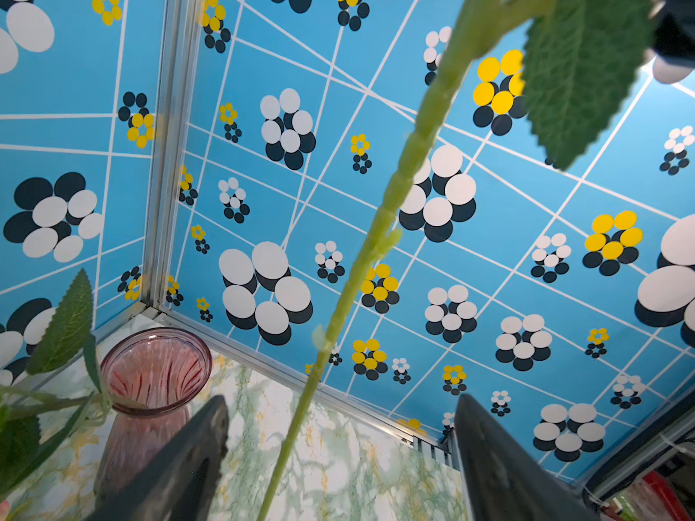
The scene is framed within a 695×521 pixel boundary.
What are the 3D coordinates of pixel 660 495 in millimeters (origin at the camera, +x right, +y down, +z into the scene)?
(759, 538, 771)

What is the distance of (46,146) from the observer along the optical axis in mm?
336

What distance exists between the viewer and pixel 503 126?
1.399ft

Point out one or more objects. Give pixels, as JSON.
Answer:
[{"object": "hanging stalk", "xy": [355, 270]}]

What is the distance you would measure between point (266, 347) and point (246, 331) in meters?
0.06

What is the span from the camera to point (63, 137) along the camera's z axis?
13.78 inches

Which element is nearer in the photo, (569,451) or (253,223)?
(253,223)

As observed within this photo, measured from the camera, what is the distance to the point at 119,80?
0.38 m

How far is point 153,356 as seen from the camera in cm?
31.4

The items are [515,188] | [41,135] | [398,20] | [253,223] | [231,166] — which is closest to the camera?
[41,135]

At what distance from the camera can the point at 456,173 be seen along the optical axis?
463 mm

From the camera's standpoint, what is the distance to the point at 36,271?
15.79 inches

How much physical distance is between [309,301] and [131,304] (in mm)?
391

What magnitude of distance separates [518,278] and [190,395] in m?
0.51

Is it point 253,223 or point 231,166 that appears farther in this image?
point 253,223

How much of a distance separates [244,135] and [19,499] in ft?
1.74

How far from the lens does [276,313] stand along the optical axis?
631 millimetres

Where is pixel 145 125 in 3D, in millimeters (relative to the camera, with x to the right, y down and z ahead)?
(-334, -209, 455)
